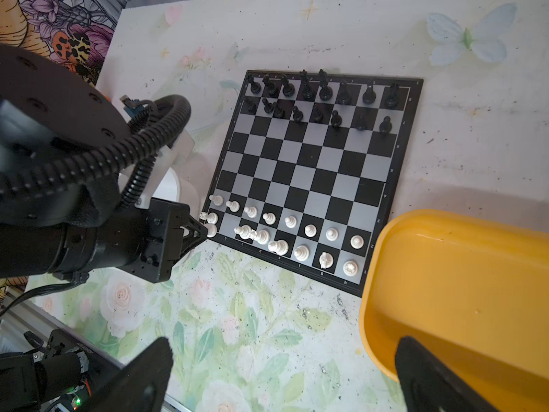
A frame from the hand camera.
Q: What's the horizontal offset of the black chessmen @ (x=326, y=92) from the tool tip in this view?
A: right: 0.068 m
Q: Distance the end effector must still advance to draw even with the black chessmen @ (x=326, y=92)?
A: about 0.324 m
Q: In the camera on the hand, the black chessmen @ (x=326, y=92) is how much up or down from the gripper center line?
A: up: 0.088 m
